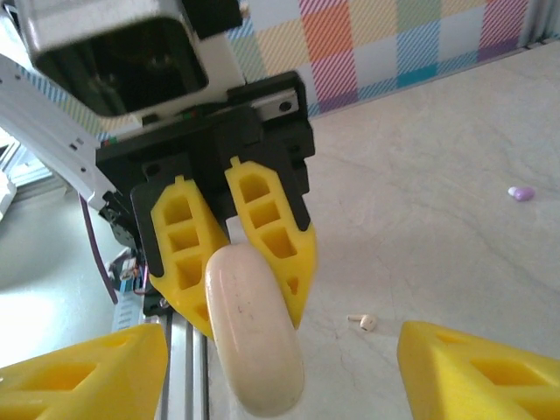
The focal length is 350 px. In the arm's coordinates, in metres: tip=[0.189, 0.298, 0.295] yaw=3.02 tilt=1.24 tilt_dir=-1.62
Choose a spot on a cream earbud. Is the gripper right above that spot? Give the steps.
Cream earbud: pixel (366, 322)
Where the gripper would land: (282, 342)
Error right in the picture: about 0.035 m
Error up in the picture: about 0.133 m
Picture right, in the arm's axes = (cos(yaw), sin(yaw)) = (cos(3.02), sin(3.02)) = (-0.993, 0.121)
Picture up, in the arm's axes = (-sin(yaw), cos(yaw)) = (-0.121, -0.993)
Move = error right * picture right + error up * picture up = 0.035 * (-0.993, 0.121) + 0.133 * (-0.121, -0.993) = (-0.051, -0.128) m
Goal = tip + move = (0.189, 0.298) + (-0.051, -0.128) = (0.138, 0.170) m
Length of the move = sqrt((-0.051)^2 + (-0.128)^2) = 0.138 m
Lined up (within 0.02 m)? 0.138 >= 0.02, so no
